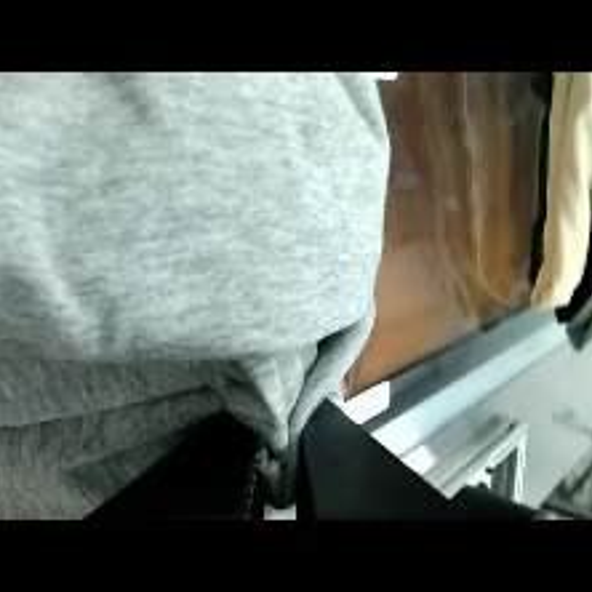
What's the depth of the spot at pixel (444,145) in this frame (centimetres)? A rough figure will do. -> Maybe 49 cm.
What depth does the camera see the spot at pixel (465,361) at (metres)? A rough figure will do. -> Somewhere near 0.59 m.
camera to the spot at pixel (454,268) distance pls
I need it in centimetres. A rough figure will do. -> 54 cm from the camera.
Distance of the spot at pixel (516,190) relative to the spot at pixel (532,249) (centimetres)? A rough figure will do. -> They're about 8 cm apart.
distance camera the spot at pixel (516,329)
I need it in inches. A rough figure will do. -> Close to 26 in.
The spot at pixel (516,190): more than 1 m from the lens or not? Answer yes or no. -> No
